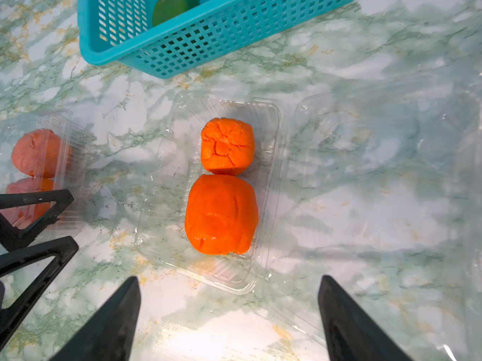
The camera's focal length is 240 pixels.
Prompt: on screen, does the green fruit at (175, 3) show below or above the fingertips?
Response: Above.

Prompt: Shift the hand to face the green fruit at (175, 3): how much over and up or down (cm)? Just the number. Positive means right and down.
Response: (-6.1, -11.2)

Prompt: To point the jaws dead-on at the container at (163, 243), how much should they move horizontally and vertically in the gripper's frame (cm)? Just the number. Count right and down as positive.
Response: (-7.3, 13.4)

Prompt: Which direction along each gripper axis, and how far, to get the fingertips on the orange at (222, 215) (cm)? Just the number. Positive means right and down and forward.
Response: (-0.1, 5.4, 10.6)

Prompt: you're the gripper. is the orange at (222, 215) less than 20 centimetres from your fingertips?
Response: Yes.

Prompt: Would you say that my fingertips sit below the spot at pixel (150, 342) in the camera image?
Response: No.

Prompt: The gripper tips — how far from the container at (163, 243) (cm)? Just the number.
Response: 21.5

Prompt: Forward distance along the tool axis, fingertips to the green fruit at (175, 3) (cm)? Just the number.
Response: 28.2

